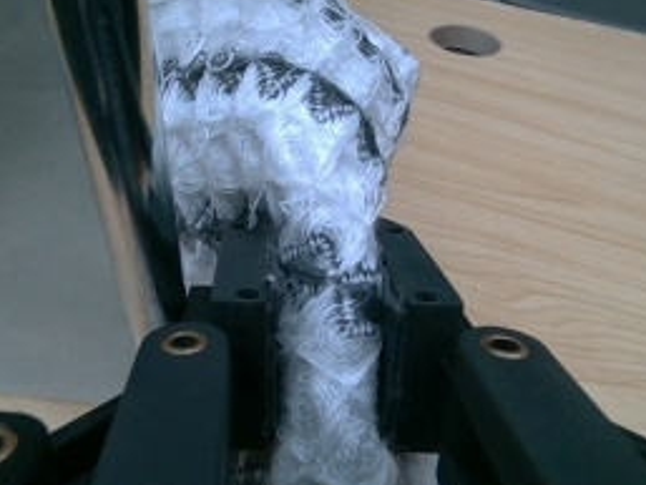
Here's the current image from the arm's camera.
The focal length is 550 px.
### What is the distance between the camera and the spot at pixel 521,109, in centimeters?
roughly 33.2 cm

### What is the distance between the camera and the spot at pixel 604,116, in centimeters?
roughly 33.4 cm

### What is the distance between the camera and the spot at pixel 554,81, in centimeters?
roughly 36.0 cm

### What is the distance between the camera and the spot at pixel 436,255, in centimeters?
roughly 23.4 cm

### What is the distance between the camera and the spot at pixel 235,147, in centimeters?
roughly 9.5 cm

### What is the distance between the camera and the spot at pixel 416,408, in centimeters?
roughly 8.3 cm

### What distance is the spot at pixel 317,463 from the camera at, in centimeters?
roughly 8.2 cm

### Measure the straight-line distance from the spot at pixel 604,116 to the spot at pixel 554,81. In centimeters, please.
roughly 4.2 cm

